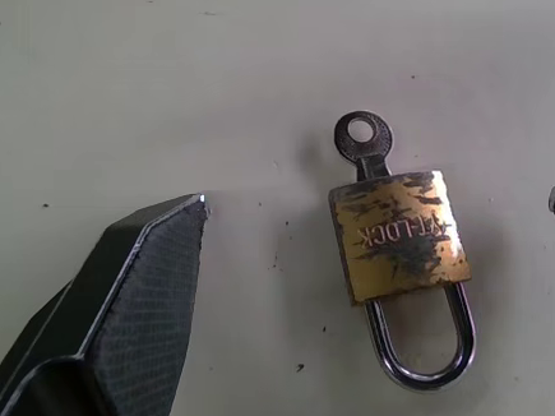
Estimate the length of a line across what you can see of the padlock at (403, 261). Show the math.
True span ≈ 5.9 cm
Opposite edges: (359, 111), (441, 386)
Apparent span = √((441 - 359)² + (386 - 111)²) = 287 px
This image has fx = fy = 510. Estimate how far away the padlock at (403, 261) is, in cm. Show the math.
Depth = focal length · true span / apparent span = 510 · 5.9 / 287 = 10.5 cm
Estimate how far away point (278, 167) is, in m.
0.11
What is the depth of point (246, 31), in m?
0.12
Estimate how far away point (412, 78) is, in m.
0.12
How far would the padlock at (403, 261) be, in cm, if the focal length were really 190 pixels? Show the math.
Depth = focal length · true span / apparent span = 190 · 5.9 / 287 = 3.9 cm
